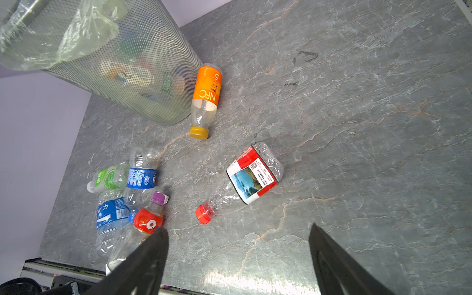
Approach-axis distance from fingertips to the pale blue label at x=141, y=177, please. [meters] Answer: 0.237
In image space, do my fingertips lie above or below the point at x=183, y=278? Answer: above
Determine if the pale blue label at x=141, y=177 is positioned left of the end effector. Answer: yes
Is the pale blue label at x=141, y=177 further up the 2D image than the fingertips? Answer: yes
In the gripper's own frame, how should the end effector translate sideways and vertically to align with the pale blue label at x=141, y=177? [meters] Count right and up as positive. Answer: -0.213, -0.145
